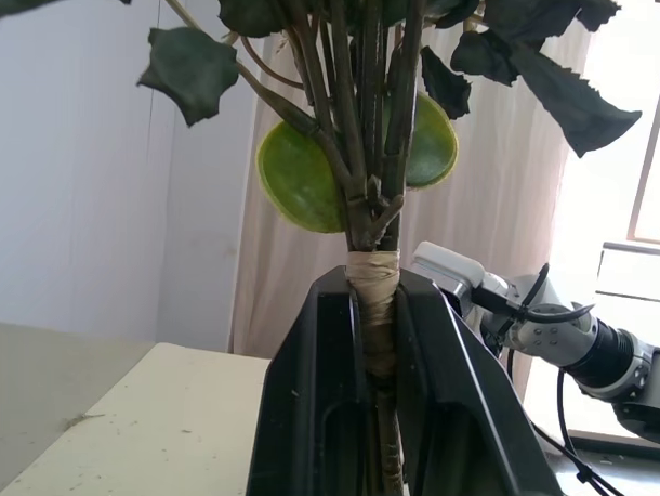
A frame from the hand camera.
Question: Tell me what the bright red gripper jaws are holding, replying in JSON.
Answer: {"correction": "The gripper jaws are black, not bright red.", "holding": "a bundle of plant stems with green leaves"}

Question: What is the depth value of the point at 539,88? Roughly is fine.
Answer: 11 centimeters

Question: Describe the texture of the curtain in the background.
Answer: The curtain hangs in soft vertical folds.

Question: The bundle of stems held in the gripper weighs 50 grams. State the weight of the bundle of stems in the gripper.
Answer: The bundle of stems weighs 50 grams.

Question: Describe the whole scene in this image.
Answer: A black gripper is holding a bundle of plant stems with dark green leaves, wrapped partway down with pale tape. Behind it are a pale flat surface, a light wall, and a long curtain. On the right, a grey and black robotic arm with cables stands near a bright window.

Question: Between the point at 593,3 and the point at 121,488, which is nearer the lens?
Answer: the point at 593,3

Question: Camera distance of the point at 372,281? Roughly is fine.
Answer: 8 centimeters

